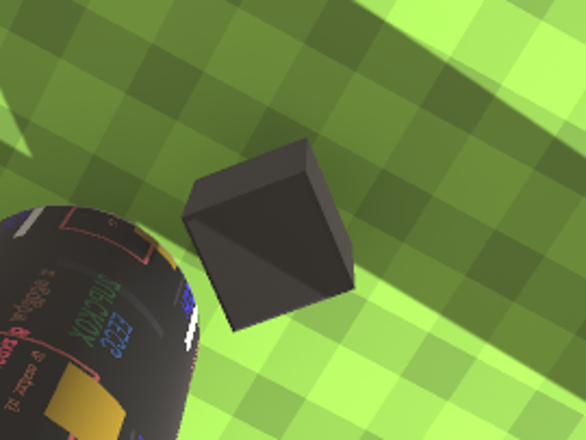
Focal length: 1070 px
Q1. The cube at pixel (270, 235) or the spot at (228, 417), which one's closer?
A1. the cube at pixel (270, 235)

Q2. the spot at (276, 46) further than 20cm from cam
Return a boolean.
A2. true

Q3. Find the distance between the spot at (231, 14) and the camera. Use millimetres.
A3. 253mm

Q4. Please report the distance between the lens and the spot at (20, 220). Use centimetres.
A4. 25.9cm

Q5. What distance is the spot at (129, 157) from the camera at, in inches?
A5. 10.5in

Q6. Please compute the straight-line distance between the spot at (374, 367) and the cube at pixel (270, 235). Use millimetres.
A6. 61mm

